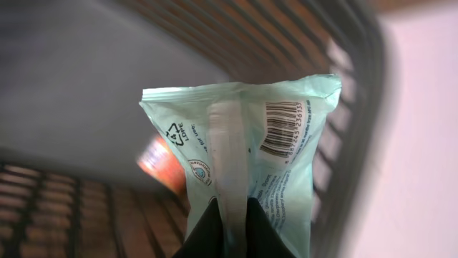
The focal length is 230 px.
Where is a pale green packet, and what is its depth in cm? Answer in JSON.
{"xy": [239, 128], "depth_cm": 8.9}
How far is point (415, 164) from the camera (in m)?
0.382
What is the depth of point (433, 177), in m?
0.373
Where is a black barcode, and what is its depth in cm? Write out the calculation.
Location: (280, 110)
Edge pixels: (276, 156), (283, 102)
Size in the image = √((283 - 276)² + (156 - 102)²) = 54 px
True size ≈ 2.3 cm
Depth = focal length × true size / size in the image = 230 × 2.3 / 54 = 9.8 cm
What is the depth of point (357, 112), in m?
0.271
